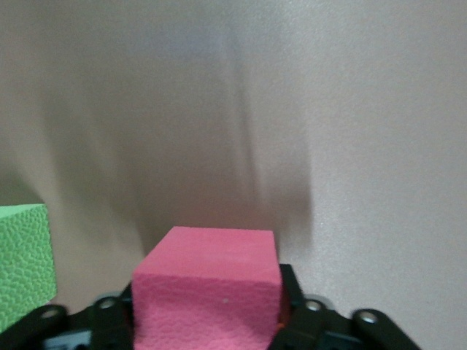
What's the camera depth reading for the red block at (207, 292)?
0.114 m.

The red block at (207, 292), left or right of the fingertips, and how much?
Left 0.001 m.

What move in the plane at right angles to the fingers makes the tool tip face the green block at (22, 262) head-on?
Left 0.108 m, up 0.016 m.

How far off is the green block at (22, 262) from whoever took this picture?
0.155 m.

